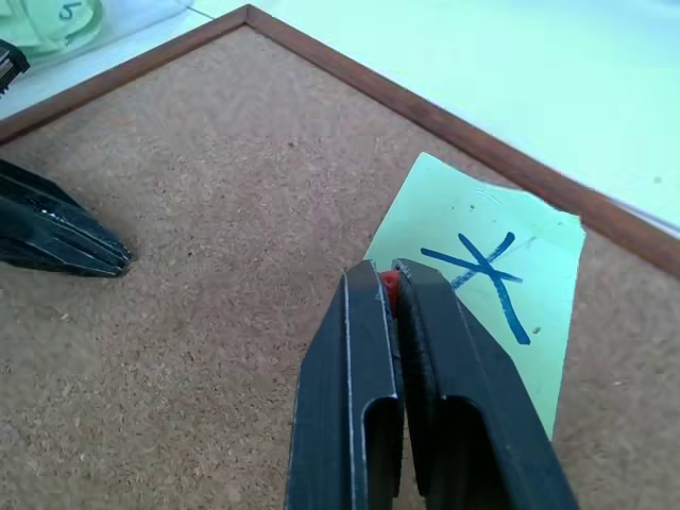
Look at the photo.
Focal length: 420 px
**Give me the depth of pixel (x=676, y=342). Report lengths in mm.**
147

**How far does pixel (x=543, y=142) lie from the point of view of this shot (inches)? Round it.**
9

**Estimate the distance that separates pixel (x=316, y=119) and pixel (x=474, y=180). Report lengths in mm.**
90

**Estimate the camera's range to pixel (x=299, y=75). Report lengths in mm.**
250

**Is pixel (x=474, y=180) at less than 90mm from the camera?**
nope

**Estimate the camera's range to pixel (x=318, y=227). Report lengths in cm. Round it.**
18

